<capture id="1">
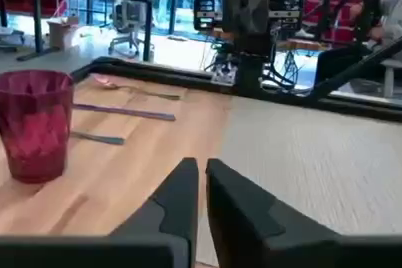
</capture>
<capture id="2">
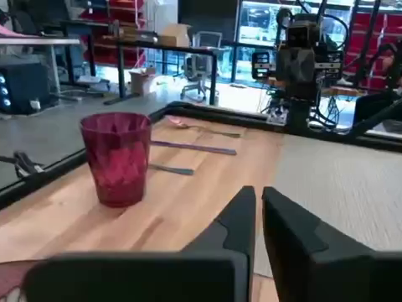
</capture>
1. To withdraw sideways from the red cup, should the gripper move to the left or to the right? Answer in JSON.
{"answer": "right"}
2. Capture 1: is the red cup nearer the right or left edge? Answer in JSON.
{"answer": "left"}
